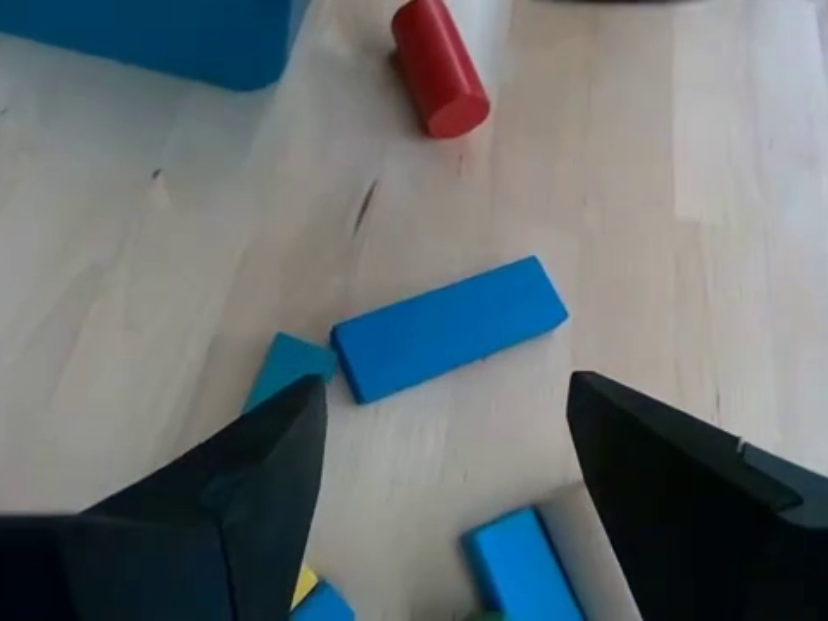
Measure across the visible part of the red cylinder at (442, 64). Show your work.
True size: about 3.1 cm
Edges: (405, 81), (468, 53)
Apparent size = sqrt((468 - 405)^2 + (81 - 53)^2) = 69 px
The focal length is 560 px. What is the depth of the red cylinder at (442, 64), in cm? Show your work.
Depth = focal length * true size / apparent size = 560 * 3.1 / 69 = 25.2 cm
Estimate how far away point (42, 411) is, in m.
0.193
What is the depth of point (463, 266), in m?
0.241
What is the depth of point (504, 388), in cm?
22.3
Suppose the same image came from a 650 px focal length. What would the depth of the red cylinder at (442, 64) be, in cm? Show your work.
Depth = focal length * true size / apparent size = 650 * 3.1 / 69 = 29.2 cm
